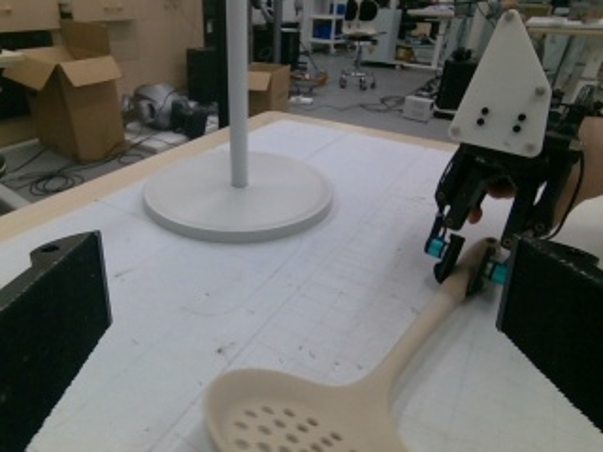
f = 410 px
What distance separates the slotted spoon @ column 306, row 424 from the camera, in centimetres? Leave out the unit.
21.9
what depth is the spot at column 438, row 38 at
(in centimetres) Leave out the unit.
398.9
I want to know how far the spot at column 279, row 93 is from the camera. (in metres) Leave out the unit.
2.619
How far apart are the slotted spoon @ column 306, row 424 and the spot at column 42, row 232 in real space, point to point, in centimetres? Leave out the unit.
30.4
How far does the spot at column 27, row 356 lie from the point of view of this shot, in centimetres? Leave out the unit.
6.1
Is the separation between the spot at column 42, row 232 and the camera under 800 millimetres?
Yes
